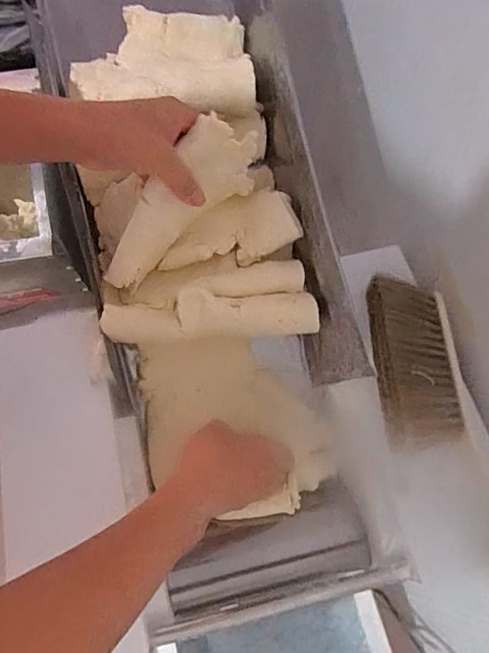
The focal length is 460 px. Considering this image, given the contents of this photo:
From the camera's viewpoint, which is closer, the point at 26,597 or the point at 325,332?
the point at 26,597

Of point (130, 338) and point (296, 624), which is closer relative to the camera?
point (130, 338)

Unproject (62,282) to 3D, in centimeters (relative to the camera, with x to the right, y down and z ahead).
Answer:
(-37.2, -8.9, 90.4)

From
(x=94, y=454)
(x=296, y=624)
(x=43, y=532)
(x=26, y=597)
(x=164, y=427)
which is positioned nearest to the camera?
(x=26, y=597)

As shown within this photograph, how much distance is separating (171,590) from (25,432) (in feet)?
0.758

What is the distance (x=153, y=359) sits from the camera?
22.22 inches

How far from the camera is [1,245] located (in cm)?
71.1

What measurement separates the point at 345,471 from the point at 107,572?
0.298m

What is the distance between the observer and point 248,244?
534mm

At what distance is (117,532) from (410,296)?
0.391 metres

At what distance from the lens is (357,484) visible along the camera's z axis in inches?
21.22

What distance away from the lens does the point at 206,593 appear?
0.520 meters

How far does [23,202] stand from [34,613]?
103.9 cm

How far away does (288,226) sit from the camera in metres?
0.518

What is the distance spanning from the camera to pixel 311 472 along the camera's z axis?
0.550 m

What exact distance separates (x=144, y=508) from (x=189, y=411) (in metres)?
0.177

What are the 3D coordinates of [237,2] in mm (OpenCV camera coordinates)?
(-11, -428, 593)

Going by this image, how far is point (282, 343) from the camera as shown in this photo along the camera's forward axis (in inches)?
23.59

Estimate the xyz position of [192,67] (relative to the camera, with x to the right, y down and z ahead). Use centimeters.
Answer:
(-6.6, -32.1, 55.4)

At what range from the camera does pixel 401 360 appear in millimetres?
517

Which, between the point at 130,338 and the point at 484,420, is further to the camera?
the point at 484,420

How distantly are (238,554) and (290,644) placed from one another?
0.417 m

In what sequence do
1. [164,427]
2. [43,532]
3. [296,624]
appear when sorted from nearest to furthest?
1. [43,532]
2. [164,427]
3. [296,624]
